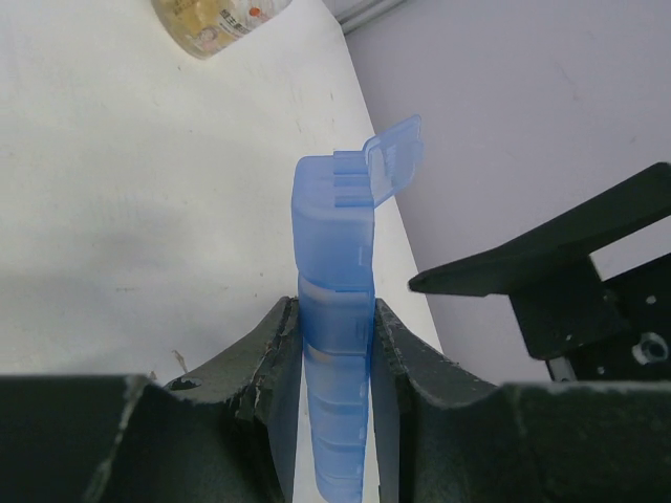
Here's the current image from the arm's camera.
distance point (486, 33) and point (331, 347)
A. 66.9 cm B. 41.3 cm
A
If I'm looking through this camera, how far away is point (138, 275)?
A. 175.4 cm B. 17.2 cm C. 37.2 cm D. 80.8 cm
B
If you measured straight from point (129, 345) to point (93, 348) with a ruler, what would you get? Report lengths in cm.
1.4 cm.
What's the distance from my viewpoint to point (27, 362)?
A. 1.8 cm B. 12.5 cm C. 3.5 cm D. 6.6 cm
B
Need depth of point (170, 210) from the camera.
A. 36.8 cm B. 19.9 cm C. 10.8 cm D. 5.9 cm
B
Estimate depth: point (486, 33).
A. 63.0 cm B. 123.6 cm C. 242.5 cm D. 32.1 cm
A
